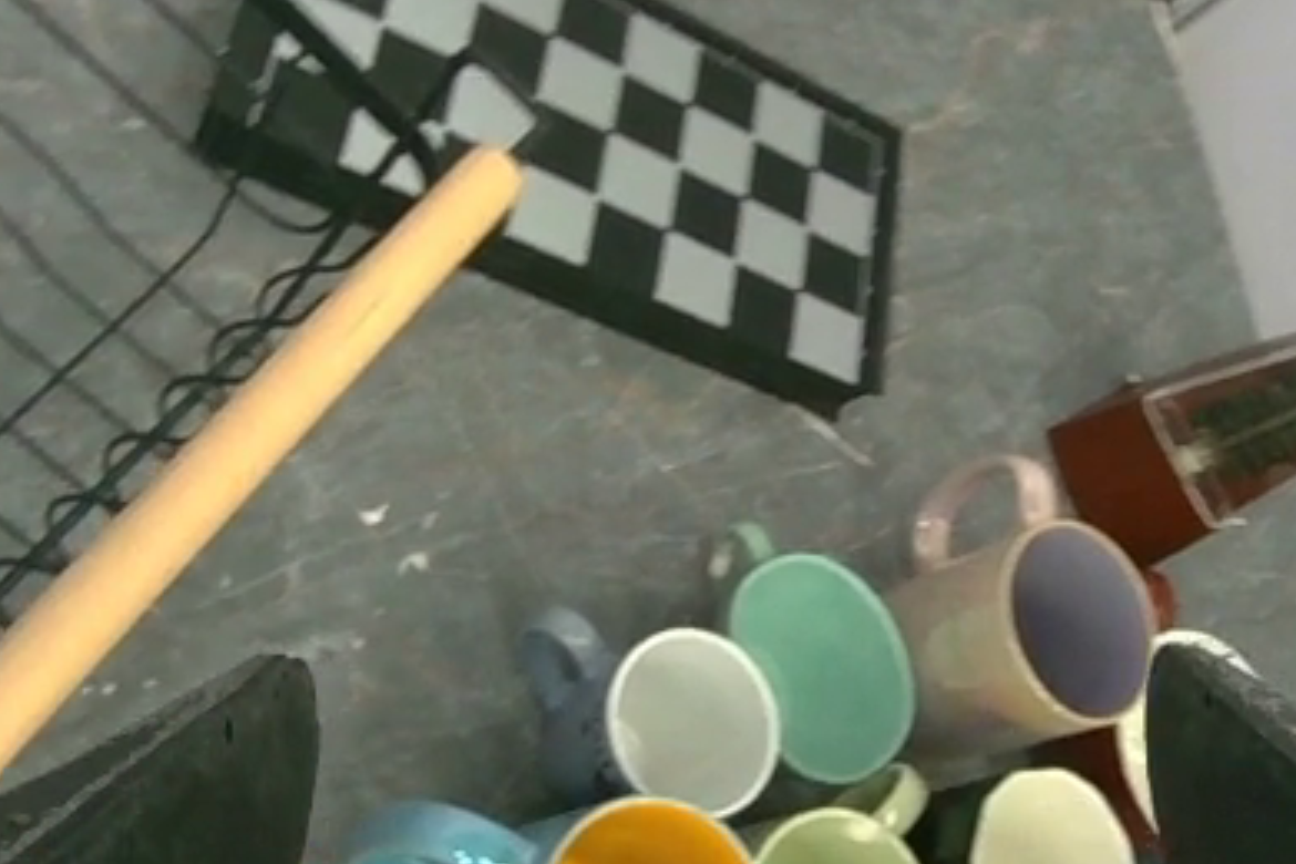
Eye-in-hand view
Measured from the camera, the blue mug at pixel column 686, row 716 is 53.2 cm away.
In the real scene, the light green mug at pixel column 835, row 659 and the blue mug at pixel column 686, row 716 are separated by 10.7 cm, point to point.
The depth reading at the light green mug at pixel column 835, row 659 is 62.0 cm.
